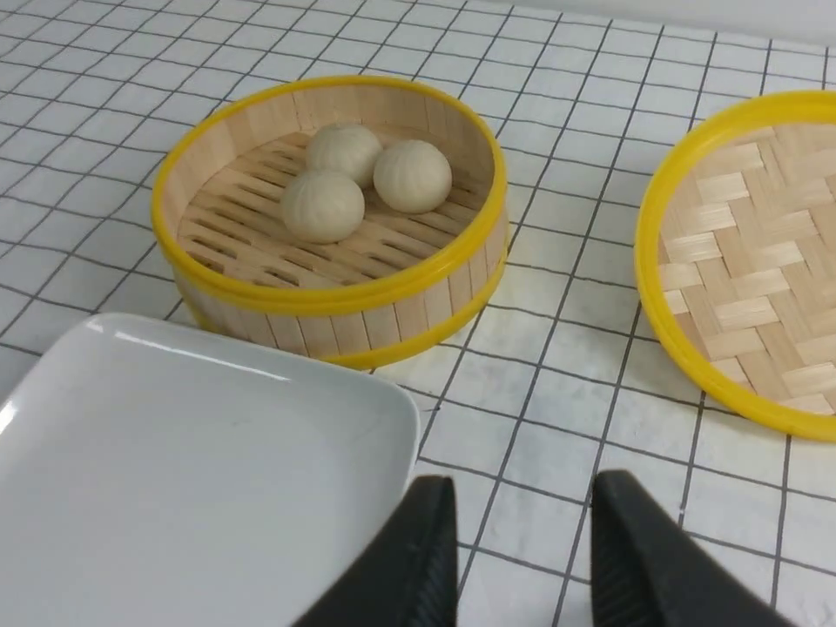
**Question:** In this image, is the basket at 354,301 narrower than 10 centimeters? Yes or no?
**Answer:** no

